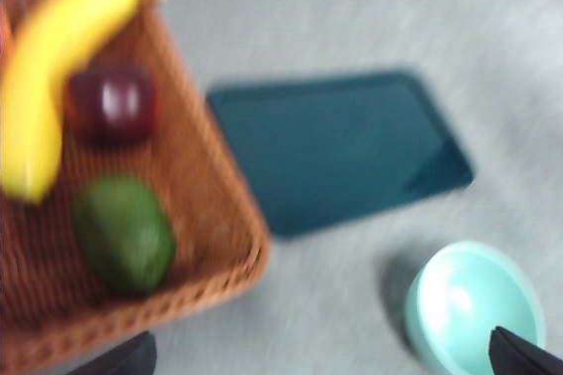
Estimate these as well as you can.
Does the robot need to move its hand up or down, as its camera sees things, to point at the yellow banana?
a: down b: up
b
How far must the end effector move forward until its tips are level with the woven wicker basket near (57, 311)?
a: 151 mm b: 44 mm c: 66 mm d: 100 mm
a
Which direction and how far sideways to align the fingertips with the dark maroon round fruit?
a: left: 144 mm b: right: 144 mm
a
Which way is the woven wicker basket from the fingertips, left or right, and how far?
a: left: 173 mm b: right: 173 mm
a
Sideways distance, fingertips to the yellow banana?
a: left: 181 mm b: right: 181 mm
a
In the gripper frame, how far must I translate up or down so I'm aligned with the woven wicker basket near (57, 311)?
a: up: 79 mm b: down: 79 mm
b
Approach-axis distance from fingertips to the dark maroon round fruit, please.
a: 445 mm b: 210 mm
b
